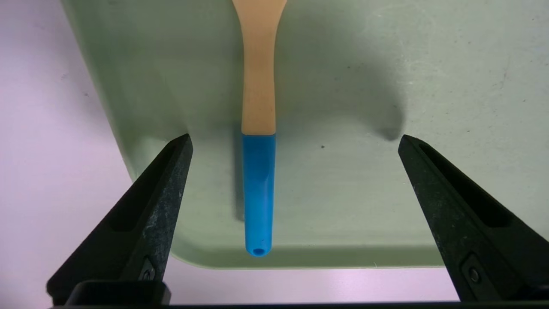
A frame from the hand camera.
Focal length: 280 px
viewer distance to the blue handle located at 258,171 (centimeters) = 12.1
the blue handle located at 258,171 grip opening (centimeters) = 1.4
